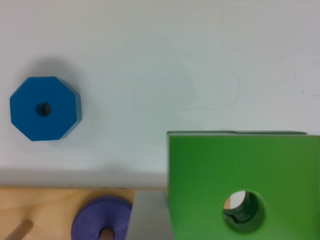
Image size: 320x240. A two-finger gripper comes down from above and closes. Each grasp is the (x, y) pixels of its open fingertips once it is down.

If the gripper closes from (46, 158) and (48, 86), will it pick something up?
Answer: No

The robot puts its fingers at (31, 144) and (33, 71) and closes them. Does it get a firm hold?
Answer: Yes

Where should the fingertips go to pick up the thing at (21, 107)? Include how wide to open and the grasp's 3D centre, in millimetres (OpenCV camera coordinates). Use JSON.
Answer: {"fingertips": [[48, 69], [50, 147]], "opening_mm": 90, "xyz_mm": [-129, -13, 356]}

